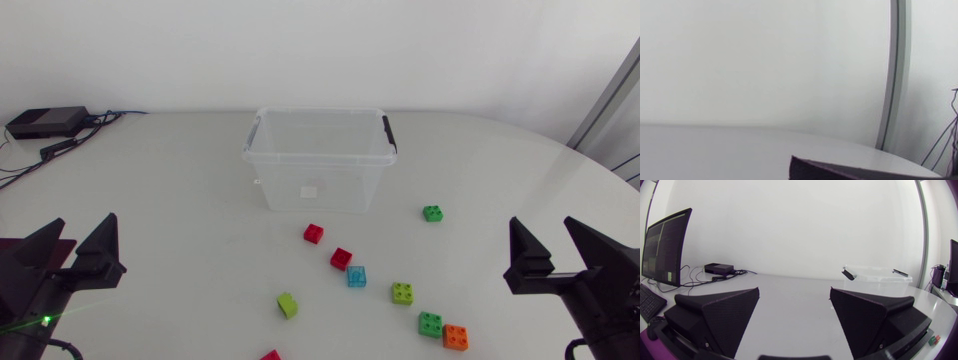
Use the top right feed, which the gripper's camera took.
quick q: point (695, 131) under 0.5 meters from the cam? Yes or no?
no
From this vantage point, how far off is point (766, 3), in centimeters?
76.5 centimeters
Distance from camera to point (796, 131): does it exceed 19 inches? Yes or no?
yes
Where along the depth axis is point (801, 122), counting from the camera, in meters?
0.877 meters
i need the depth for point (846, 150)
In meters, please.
0.694 meters
